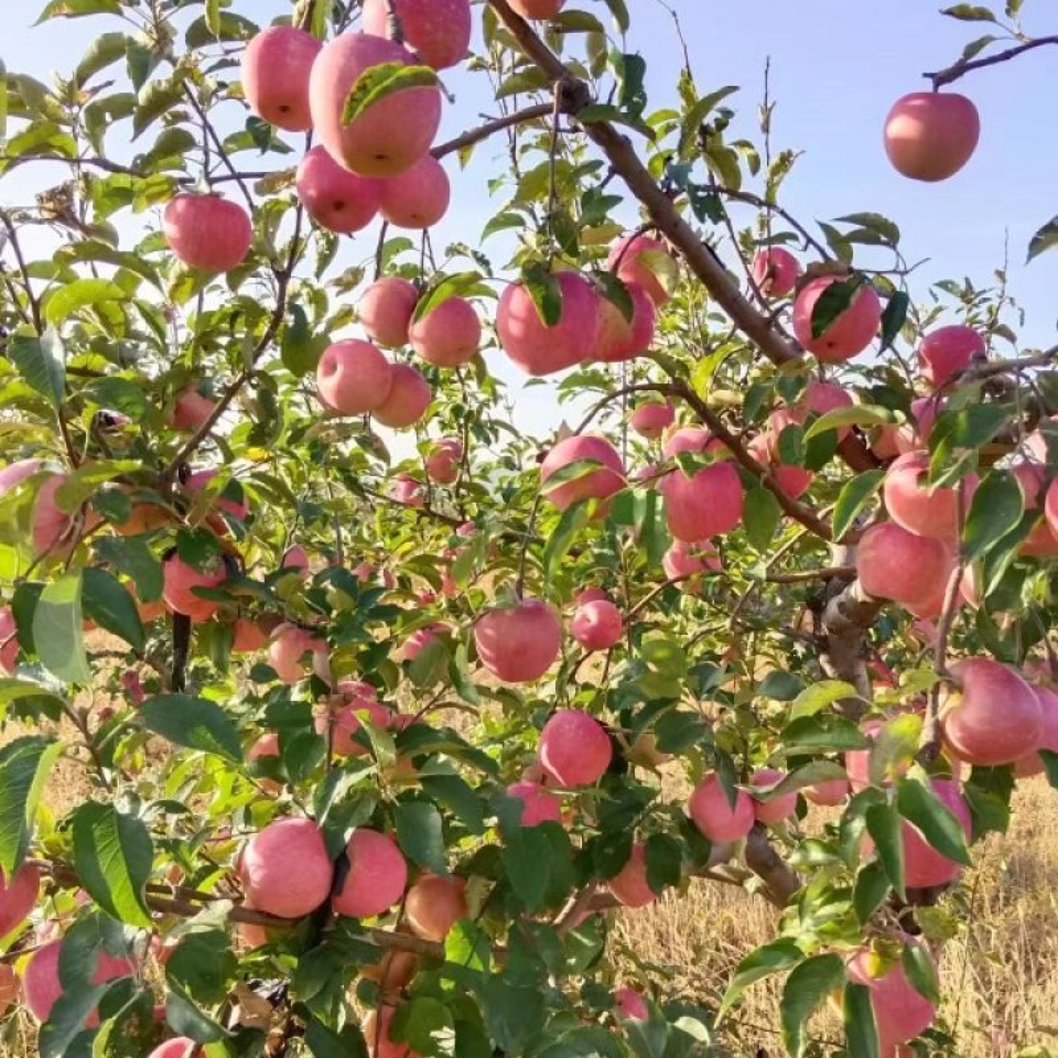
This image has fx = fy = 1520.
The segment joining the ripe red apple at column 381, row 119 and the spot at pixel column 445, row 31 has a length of 0.112 metres.
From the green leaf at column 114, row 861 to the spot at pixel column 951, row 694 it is 0.524 metres.
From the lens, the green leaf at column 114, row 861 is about 0.838 metres away.
